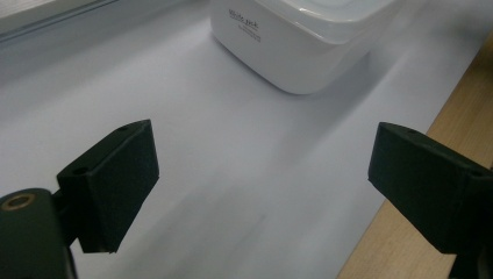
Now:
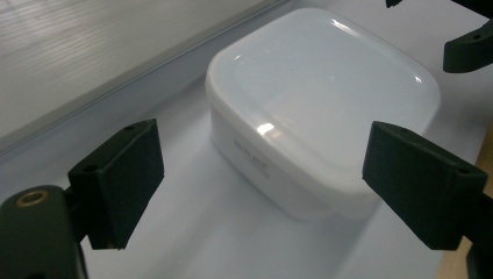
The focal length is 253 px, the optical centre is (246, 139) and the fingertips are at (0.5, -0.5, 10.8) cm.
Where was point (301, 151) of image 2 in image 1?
out of view
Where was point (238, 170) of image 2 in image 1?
[235, 55]
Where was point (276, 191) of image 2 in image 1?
[268, 59]
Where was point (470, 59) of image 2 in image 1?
out of view
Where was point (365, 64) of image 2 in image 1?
out of view
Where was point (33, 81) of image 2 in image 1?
out of view
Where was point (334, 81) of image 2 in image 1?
out of view
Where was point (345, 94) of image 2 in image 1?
out of view
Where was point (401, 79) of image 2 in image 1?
out of view
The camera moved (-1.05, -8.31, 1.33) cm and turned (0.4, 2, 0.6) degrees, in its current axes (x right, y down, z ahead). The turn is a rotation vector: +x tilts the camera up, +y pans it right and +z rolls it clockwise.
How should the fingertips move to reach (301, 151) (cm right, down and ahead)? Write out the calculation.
In image 1: out of view, so can't triangulate
Estimated depth ≈ 11.7 cm
Right of the camera = (x - centre x) · depth / focal length = (301 - 246) · 11.7 / 253 = 2.5 cm
Down from the camera = (y - centre y) · depth / focal length = (151 - 139) · 11.7 / 253 = 0.6 cm
From the fingertips = (right, down, depth) - fingertips = (2.5, 0.6, 11.7) - (0.5, -0.5, 10.8) = (2.0, 1.1, 0.9) cm
Would the fingertips close on that exact spot? maybe
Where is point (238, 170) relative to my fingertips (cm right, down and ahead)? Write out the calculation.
In image 1: (235, 55)
Lens distortion: small
Without the rotation = (235, 55) rotated by (-0.4, -2, -0.6) degrees = (225, 57)
Shift in y = 57 - 170 = -113 px
Pixels from centre = 57 - 139 = -82 px
Depth = (focal length · move down - pixels from centre · move ahead) / shift = (253 · (-8.31) - (-82) · 1.33) / (-113) = (-2102.43 - (-109.06)) / (-113) = -1993.37 / (-113) = 17.6 cm
Right of the camera = (x - centre x) · depth / focal length = (238 - 246) · 17.6 / 253 = -0.6 cm
Down from the camera = (y - centre y) · depth / focal length = (170 - 139) · 17.6 / 253 = 2.2 cm
From the fingertips = (right, down, depth) - fingertips = (-0.6, 2.2, 17.6) - (0.5, -0.5, 10.8) = (-1.1, 2.7, 6.8) cm
Would the fingertips close on that exact spot? no
